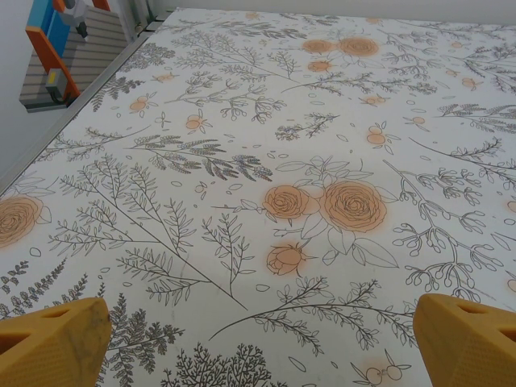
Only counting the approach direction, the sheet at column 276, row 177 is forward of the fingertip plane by 5.0 inches.
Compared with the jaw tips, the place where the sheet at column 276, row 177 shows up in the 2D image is higher.
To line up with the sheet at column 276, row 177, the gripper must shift right.
